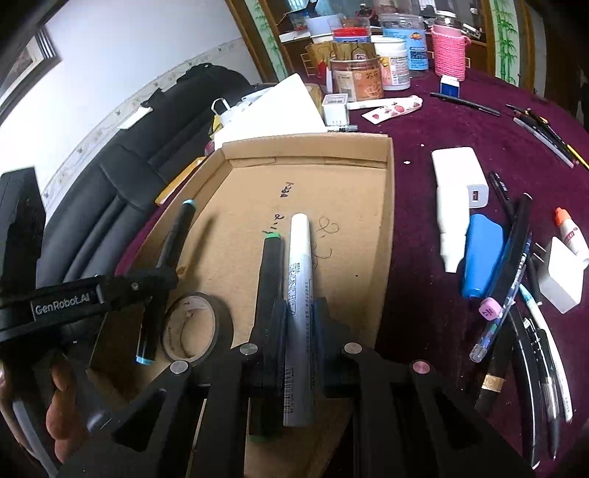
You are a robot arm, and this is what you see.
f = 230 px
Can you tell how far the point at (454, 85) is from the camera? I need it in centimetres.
23.4 cm from the camera.
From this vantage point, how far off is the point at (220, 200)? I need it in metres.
Maybe 0.242 m.
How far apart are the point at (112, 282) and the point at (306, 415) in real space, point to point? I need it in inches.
That's roughly 4.7 in.
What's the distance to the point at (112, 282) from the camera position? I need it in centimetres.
Depth: 9.2 cm.
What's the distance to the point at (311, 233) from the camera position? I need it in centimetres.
Maybe 18.0 cm.
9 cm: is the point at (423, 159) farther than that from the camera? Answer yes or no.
Yes
